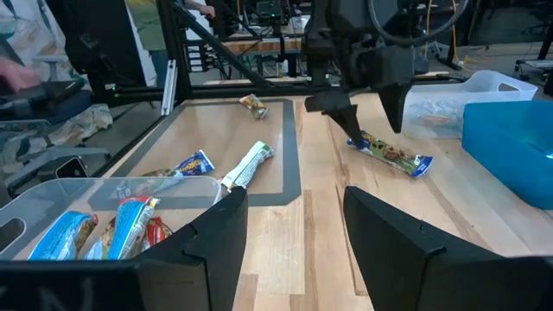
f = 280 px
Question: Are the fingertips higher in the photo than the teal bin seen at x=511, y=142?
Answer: No.

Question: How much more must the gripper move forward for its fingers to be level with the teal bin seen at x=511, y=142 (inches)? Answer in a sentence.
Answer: The gripper's remaining advance to be level with the teal bin seen at x=511, y=142 is 9.0 inches.

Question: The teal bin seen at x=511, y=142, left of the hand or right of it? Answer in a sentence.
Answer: To reach the teal bin seen at x=511, y=142, the hand has to go right.

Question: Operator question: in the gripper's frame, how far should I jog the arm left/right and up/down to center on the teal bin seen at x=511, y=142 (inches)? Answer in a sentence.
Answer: The alignment correction needed for the teal bin seen at x=511, y=142 in the gripper's frame is 11.0 inches right and 1.9 inches down.

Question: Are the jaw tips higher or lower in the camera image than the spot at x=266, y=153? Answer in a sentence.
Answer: In the camera image, the jaw tips appear lower than the spot at x=266, y=153.

